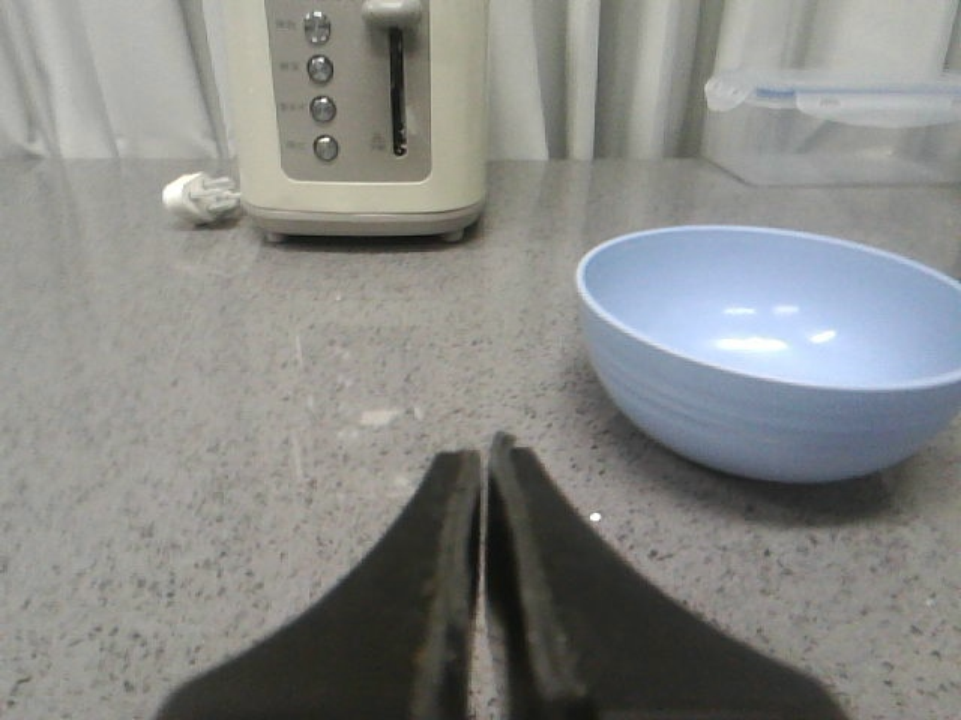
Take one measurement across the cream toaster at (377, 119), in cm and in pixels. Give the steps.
Actual span ~ 14.0 cm
Edge pixels: (234, 119), (485, 119)
Apparent span = 485 - 234 = 251 px
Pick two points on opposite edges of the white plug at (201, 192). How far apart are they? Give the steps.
Actual span ~ 3.3 cm
Edge pixels: (201, 173), (201, 224)
Apparent span = 224 - 173 = 51 px
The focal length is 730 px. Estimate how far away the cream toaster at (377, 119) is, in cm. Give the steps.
Distance = focal length * actual span / apparent span = 730 * 14.0 / 251 = 40.7 cm
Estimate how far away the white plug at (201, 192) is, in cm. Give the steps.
Distance = focal length * actual span / apparent span = 730 * 3.3 / 51 = 47.2 cm
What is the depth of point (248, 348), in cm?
32.8
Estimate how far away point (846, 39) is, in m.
0.67
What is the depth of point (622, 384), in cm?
23.6
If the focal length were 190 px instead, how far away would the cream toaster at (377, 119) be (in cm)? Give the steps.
Distance = focal length * actual span / apparent span = 190 * 14.0 / 251 = 10.6 cm
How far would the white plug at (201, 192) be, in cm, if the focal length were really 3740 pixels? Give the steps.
Distance = focal length * actual span / apparent span = 3740 * 3.3 / 51 = 242.0 cm
